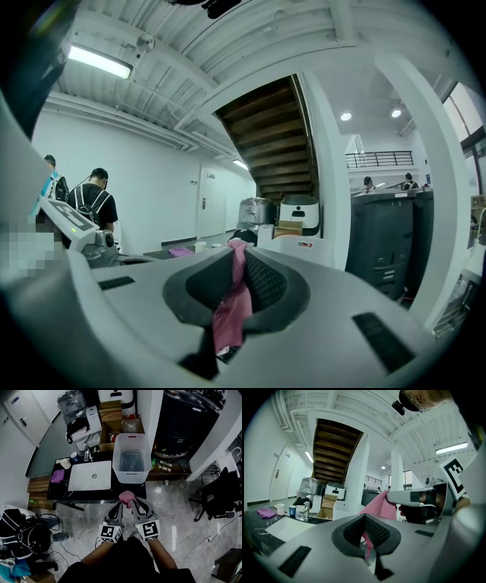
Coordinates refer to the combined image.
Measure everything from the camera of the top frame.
How do point (249, 230) and point (229, 167) compare, which is closer to the camera?
Options: point (229, 167) | point (249, 230)
point (249, 230)
Identify the one closer to the camera: point (235, 151) or point (150, 109).
Options: point (150, 109) | point (235, 151)
point (150, 109)
what depth is point (322, 220) at
Options: 148 centimetres | 83 centimetres
148 centimetres
Would point (275, 206) be farther from the viewpoint than point (266, 129)?
Options: No | Yes
Yes
